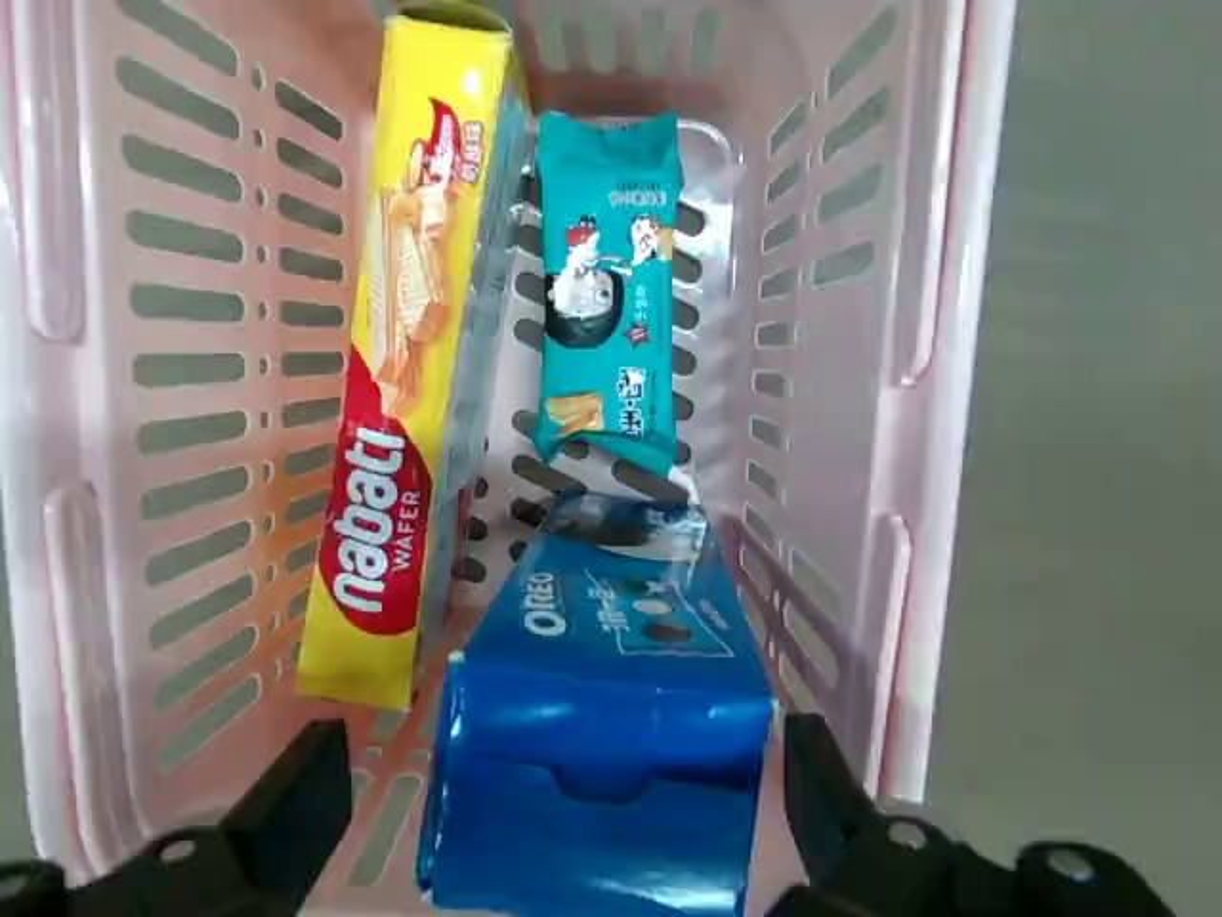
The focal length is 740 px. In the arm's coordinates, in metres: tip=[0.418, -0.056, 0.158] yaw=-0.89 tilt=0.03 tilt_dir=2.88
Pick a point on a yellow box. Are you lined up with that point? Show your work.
Yellow box: pixel (405, 346)
Going straight down, the gripper lands at: (573, 720)
Error right in the image ~ -0.049 m
Error up in the image ~ 0.079 m
Image right, in the arm's axes = (cos(yaw), sin(yaw)) = (cos(-0.89), sin(-0.89)) = (0.629, -0.777)
Image up, in the arm's axes = (-sin(yaw), cos(yaw)) = (0.777, 0.629)
Move = error right * image right + error up * image up = -0.049 * (0.629, -0.777) + 0.079 * (0.777, 0.629) = (0.031, 0.088) m
New position = tip + move = (0.418, -0.056) + (0.031, 0.088) = (0.449, 0.032) m
Distance to move = sqrt(0.031**2 + 0.088**2) = 0.093 m
Lined up (within 0.02 m)? 0.093 >= 0.02, so no
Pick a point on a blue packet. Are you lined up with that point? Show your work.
Blue packet: pixel (602, 734)
Going straight down, the gripper lands at: (573, 720)
Error right in the image ~ 0.007 m
Error up in the image ~ 0.007 m
Image right, in the arm's axes = (cos(yaw), sin(yaw)) = (cos(-0.89), sin(-0.89)) = (0.629, -0.777)
Image up, in the arm's axes = (-sin(yaw), cos(yaw)) = (0.777, 0.629)
Move = error right * image right + error up * image up = 0.007 * (0.629, -0.777) + 0.007 * (0.777, 0.629) = (0.010, -0.001) m
New position = tip + move = (0.418, -0.056) + (0.010, -0.001) = (0.428, -0.057) m
Distance to move = sqrt(0.010**2 + (-0.001)**2) = 0.010 m
Lined up (within 0.02 m)? 0.010 < 0.02, so yes
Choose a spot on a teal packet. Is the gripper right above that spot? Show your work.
Teal packet: pixel (606, 285)
Going straight down, the gripper lands at: (573, 720)
Error right in the image ~ 0.003 m
Error up in the image ~ 0.101 m
Image right, in the arm's axes = (cos(yaw), sin(yaw)) = (cos(-0.89), sin(-0.89)) = (0.629, -0.777)
Image up, in the arm's axes = (-sin(yaw), cos(yaw)) = (0.777, 0.629)
Move = error right * image right + error up * image up = 0.003 * (0.629, -0.777) + 0.101 * (0.777, 0.629) = (0.080, 0.061) m
New position = tip + move = (0.418, -0.056) + (0.080, 0.061) = (0.498, 0.005) m
Distance to move = sqrt(0.080**2 + 0.061**2) = 0.101 m
Lined up (within 0.02 m)? 0.101 >= 0.02, so no
